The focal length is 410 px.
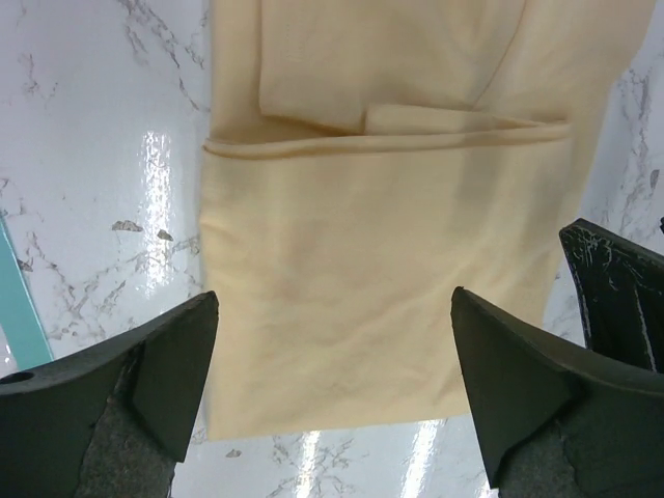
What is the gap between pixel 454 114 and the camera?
232 millimetres

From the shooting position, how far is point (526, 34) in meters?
0.240

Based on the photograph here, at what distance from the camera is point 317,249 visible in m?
0.243

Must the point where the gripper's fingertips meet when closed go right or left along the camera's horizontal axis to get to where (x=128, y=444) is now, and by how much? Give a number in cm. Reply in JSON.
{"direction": "left", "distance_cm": 4.3}

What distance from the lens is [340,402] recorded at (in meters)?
0.300

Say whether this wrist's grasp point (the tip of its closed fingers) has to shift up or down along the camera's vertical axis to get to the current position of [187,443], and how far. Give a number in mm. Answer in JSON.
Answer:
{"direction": "down", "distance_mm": 37}

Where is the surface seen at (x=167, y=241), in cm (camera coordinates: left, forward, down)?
(10.0, 23.9, -0.5)

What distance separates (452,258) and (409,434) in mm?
158

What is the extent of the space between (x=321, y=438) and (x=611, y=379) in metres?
0.279

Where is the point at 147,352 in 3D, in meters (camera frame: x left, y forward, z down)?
(0.044, 0.094, 0.024)

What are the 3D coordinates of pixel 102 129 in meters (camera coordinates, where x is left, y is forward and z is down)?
(0.124, 0.212, -0.064)

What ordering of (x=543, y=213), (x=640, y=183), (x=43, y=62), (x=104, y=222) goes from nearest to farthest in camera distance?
(x=43, y=62), (x=104, y=222), (x=543, y=213), (x=640, y=183)

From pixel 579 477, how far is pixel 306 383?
0.761 ft

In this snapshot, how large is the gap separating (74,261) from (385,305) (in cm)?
19.0

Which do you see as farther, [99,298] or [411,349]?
[411,349]

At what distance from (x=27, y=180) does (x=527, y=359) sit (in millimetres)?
249

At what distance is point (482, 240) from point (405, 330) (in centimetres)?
8.0

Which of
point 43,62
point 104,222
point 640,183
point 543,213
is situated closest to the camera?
point 43,62

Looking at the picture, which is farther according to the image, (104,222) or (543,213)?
(543,213)

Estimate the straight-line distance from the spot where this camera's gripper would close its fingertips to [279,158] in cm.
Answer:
9.3

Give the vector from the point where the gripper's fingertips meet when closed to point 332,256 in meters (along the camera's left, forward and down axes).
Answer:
(0.002, 0.098, -0.015)

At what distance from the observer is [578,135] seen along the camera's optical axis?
0.267 meters

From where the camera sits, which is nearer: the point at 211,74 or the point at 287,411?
the point at 211,74

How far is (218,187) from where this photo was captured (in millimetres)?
221

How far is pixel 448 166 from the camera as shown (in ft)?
0.772

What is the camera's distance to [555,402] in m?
0.078

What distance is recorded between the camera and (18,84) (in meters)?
0.199
